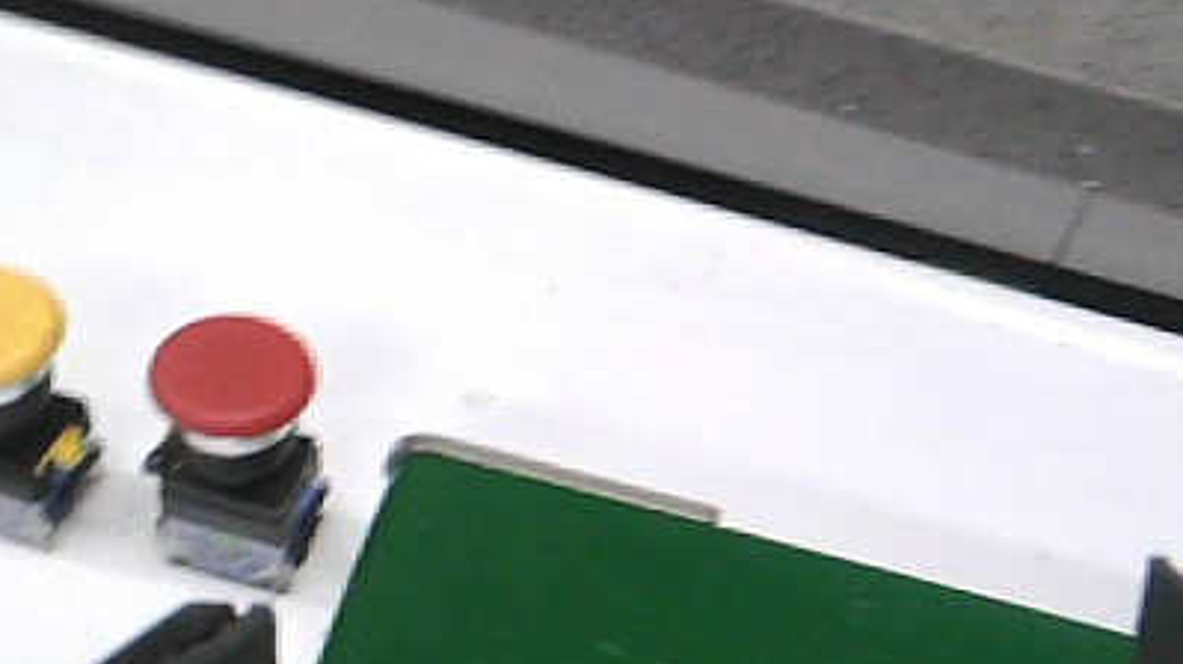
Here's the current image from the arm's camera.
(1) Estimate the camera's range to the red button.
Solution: About 34.4 cm.
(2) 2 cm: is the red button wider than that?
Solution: Yes.
